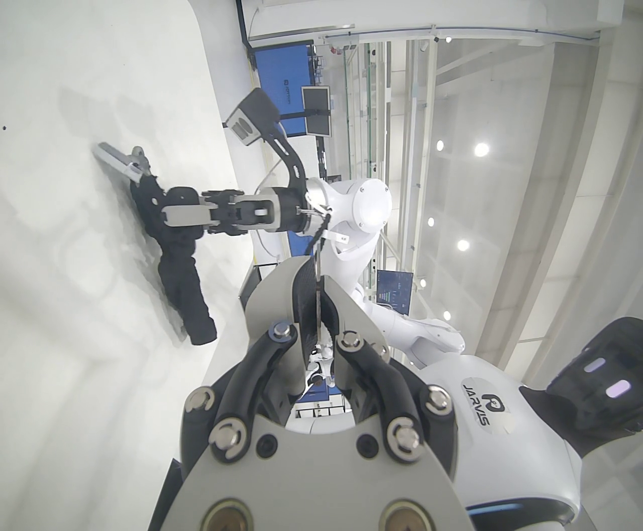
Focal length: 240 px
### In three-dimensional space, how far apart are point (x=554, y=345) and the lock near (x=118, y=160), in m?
My estimate is 5.263 meters.

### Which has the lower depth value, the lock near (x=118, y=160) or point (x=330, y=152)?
The lock near (x=118, y=160) is the nearer one.

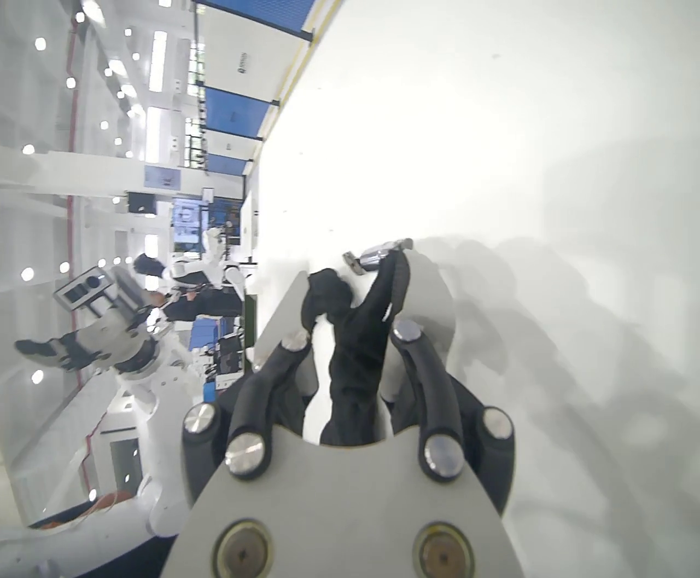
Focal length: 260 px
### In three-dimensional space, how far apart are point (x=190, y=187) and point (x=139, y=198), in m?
My estimate is 0.979 meters.

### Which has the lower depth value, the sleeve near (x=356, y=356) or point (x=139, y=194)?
The sleeve near (x=356, y=356) is the nearer one.

